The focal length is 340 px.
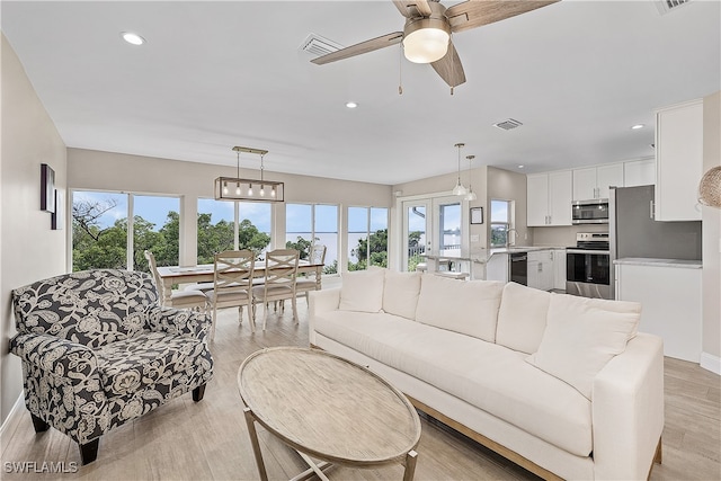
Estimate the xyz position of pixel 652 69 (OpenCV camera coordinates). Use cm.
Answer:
(220, -129, 252)

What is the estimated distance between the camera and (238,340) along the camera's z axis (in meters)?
3.88

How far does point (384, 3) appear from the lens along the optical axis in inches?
70.9

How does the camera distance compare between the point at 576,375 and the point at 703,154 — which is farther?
the point at 703,154

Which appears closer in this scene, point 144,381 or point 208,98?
point 144,381

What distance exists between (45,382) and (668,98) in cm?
514

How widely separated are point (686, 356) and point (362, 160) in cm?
457

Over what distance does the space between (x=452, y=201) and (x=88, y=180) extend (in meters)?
6.12

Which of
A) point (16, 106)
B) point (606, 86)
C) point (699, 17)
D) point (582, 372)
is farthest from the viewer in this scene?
point (606, 86)

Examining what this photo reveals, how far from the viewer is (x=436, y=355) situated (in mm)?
2061

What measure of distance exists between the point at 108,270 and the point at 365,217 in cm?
580

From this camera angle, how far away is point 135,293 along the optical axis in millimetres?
2654

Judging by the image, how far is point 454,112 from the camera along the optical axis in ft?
11.1

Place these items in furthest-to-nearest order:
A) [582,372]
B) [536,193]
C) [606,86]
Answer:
1. [536,193]
2. [606,86]
3. [582,372]

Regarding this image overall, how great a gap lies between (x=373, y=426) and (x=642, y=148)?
220 inches

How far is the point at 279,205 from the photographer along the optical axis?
6.56 m

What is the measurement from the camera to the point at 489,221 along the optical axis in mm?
6078

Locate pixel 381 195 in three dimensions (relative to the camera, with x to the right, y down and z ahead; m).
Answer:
(0.51, -1.09, 8.15)

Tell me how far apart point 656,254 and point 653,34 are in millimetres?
2907

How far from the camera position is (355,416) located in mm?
1493

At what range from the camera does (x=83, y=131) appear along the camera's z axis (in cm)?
396

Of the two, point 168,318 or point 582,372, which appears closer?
point 582,372

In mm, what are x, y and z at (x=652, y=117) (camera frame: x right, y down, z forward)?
(3068, -1289, 3523)
